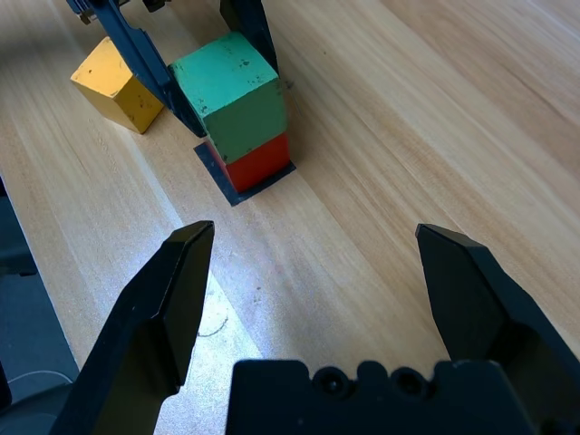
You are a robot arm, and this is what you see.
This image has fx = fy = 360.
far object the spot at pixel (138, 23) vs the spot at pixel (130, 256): spot at pixel (138, 23)
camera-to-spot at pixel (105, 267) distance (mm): 220
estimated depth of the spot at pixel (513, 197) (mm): 219
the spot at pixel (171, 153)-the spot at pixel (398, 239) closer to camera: spot at pixel (398, 239)
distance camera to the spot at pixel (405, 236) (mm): 216
